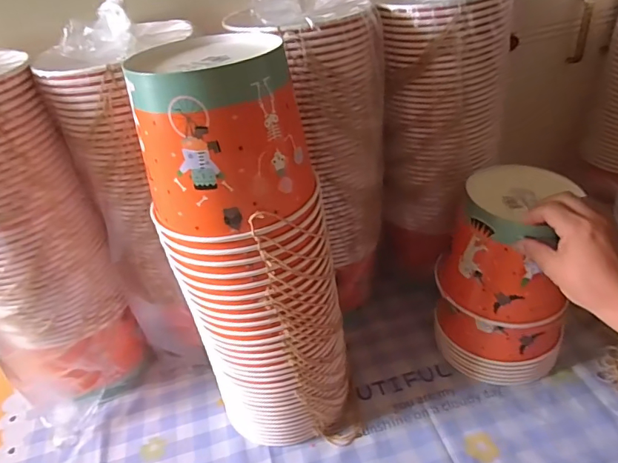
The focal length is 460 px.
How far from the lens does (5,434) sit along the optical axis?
2.076 ft

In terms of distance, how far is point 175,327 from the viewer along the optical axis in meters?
0.640

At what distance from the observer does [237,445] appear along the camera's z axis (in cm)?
57.3

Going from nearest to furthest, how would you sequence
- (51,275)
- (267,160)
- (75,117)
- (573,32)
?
(267,160), (75,117), (51,275), (573,32)

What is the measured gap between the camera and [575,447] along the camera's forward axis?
521 mm

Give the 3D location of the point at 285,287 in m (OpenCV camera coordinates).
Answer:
(-0.021, 0.051, 0.421)

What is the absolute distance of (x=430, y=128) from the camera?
56.1 cm

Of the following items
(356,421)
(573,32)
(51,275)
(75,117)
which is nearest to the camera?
(75,117)

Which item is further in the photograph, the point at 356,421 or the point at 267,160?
the point at 356,421

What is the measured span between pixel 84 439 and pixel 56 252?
268mm

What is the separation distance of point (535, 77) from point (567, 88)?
2.09 inches

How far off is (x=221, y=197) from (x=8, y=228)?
25.2 centimetres

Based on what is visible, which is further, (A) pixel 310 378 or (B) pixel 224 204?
(A) pixel 310 378

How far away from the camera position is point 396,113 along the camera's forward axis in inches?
22.54

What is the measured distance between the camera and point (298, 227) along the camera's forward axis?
1.350 feet

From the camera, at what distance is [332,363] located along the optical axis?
1.744 feet

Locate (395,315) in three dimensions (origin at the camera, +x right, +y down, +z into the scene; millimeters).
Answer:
(137, 133, 727)

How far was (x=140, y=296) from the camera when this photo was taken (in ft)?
1.916

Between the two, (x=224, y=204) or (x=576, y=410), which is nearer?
(x=224, y=204)

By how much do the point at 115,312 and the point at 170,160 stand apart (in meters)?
0.317

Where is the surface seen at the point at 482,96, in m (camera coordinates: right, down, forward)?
(0.209, -0.163, 0.553)

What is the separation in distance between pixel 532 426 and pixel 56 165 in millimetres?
623

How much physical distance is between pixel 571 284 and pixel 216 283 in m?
0.331
